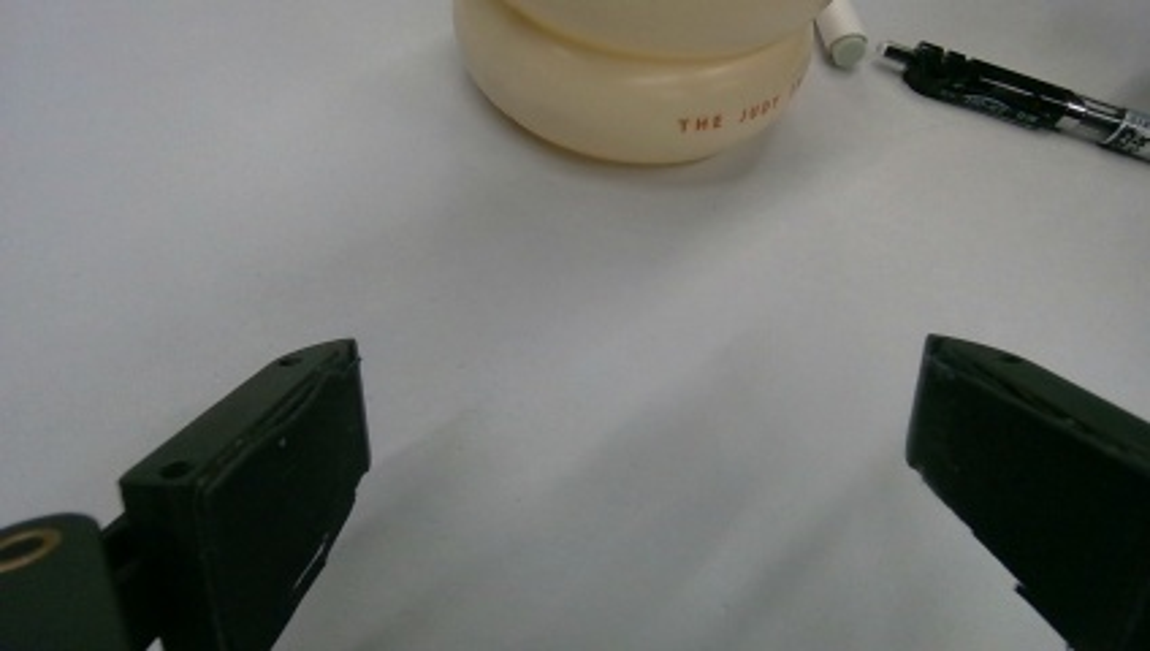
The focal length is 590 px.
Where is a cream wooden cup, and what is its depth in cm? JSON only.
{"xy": [652, 82], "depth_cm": 13.9}
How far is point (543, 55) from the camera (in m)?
0.14
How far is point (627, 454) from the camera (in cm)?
12.3
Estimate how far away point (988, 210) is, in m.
0.17
